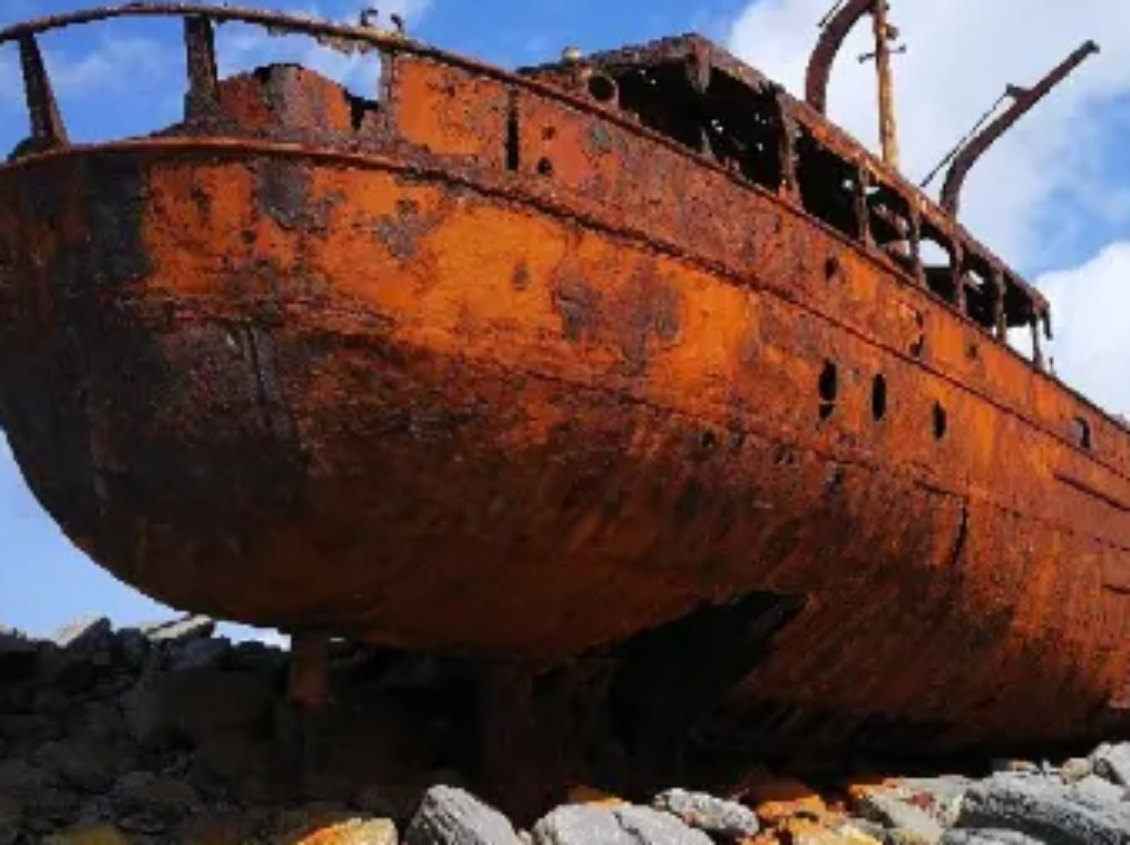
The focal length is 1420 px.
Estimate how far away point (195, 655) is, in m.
8.078
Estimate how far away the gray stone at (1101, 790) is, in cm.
961.7
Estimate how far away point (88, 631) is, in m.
8.766
